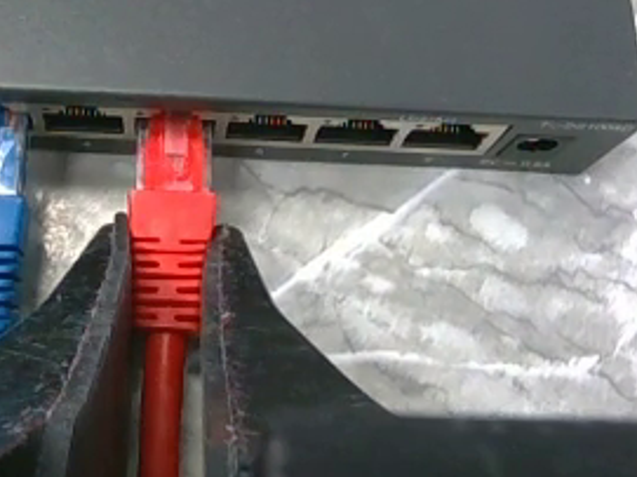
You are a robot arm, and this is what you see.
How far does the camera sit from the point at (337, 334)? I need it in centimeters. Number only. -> 15.5
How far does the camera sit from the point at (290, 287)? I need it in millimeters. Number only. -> 156
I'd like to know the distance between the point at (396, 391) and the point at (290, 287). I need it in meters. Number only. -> 0.023
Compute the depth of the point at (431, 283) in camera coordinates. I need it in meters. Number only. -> 0.161
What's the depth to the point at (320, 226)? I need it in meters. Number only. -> 0.160
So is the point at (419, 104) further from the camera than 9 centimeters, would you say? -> Yes.
